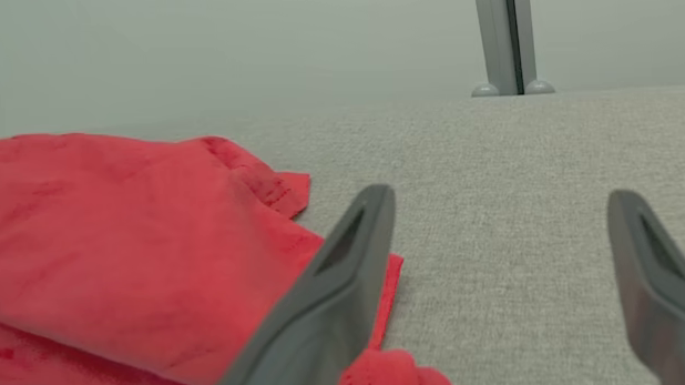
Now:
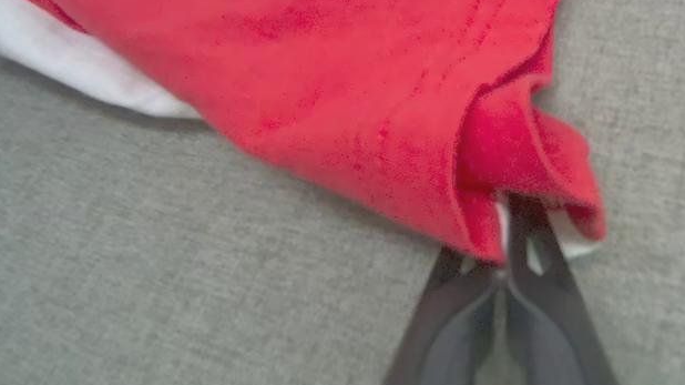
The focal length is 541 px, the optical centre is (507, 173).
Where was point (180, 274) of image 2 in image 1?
out of view
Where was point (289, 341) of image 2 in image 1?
out of view
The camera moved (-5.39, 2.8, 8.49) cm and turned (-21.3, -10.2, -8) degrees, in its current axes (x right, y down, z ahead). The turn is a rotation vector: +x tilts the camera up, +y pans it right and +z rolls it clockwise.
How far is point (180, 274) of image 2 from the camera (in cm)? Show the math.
Same point in image 1: out of view, so can't triangulate
Estimated depth ~ 11.3 cm
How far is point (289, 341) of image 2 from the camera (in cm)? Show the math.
Same point in image 1: out of view, so can't triangulate
Estimated depth ~ 10.1 cm
